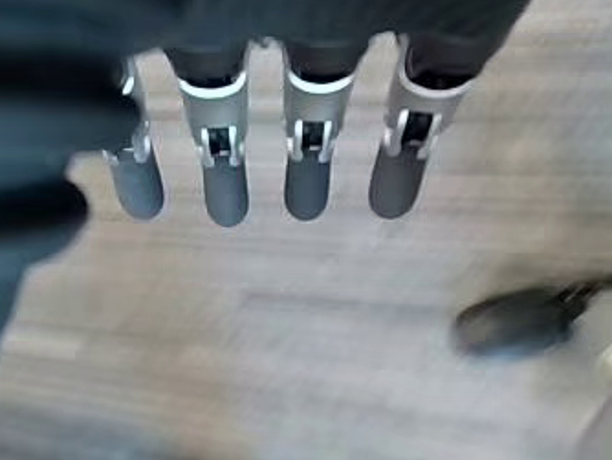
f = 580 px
The spot at (418,424) appears at a camera distance of 63cm.
The spot at (145,180) appears at a camera distance of 18cm.
The camera sees the spot at (455,396) at a depth of 62cm.
